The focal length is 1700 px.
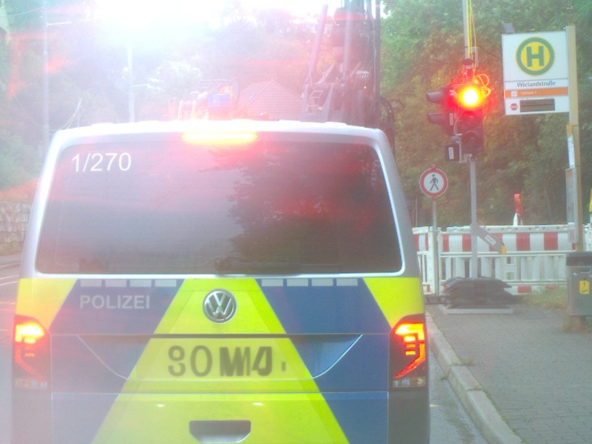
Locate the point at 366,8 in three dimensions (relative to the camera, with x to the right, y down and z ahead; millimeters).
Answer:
(2366, -7115, 57122)

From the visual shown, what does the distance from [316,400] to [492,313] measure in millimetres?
15417

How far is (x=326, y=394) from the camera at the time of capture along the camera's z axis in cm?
701

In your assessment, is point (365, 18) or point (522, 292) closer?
point (522, 292)

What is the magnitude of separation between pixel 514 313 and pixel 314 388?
15.4m

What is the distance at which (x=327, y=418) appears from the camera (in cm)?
698

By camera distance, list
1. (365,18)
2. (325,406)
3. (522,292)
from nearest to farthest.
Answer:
(325,406)
(522,292)
(365,18)

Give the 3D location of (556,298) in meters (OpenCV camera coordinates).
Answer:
(3.55, 1.03, 23.32)

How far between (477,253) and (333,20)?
112 feet

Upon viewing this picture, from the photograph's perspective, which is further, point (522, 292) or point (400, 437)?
point (522, 292)

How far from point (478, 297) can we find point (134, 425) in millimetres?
17520

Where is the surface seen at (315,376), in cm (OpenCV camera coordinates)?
(8, 64, 701)

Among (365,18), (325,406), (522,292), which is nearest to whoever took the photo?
(325,406)

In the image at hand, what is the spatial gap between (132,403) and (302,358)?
0.72 m

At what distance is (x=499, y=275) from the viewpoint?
24.3 metres

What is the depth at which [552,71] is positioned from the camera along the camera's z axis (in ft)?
63.0

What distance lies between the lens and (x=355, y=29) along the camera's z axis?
189 feet

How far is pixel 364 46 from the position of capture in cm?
5690

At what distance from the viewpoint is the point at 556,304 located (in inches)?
917

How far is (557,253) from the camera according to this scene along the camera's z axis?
24028 mm

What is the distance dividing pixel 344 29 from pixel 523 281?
34.4 meters

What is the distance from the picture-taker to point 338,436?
7003mm

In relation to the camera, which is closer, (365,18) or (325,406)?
(325,406)
